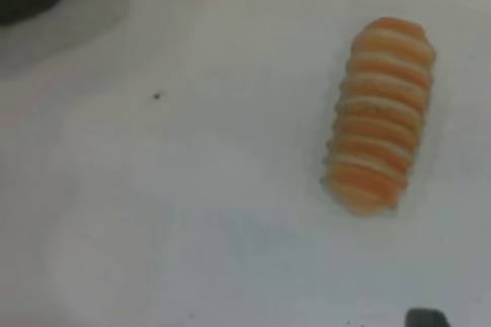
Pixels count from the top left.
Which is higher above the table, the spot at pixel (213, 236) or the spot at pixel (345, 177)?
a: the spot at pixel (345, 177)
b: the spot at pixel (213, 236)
a: the spot at pixel (345, 177)
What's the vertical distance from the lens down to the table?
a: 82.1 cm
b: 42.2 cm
b: 42.2 cm
